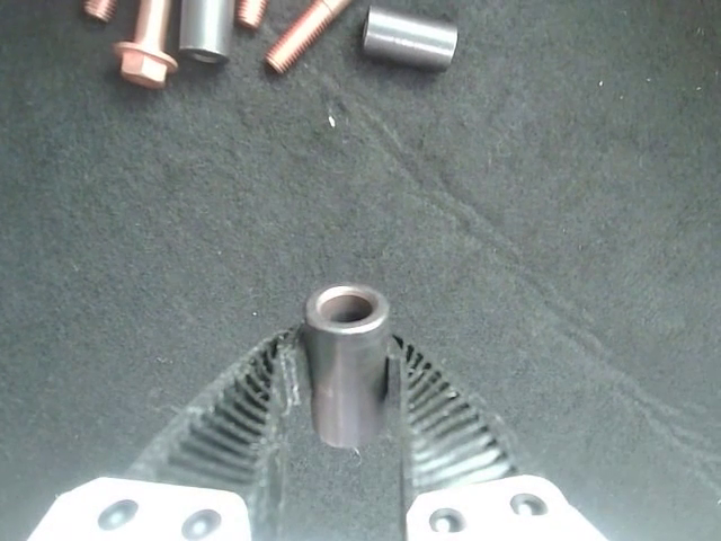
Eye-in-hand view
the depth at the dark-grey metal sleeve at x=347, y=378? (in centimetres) 11.6 cm
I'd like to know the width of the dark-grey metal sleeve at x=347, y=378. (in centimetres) 1.9 cm
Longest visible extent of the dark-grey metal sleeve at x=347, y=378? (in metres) 0.041 m
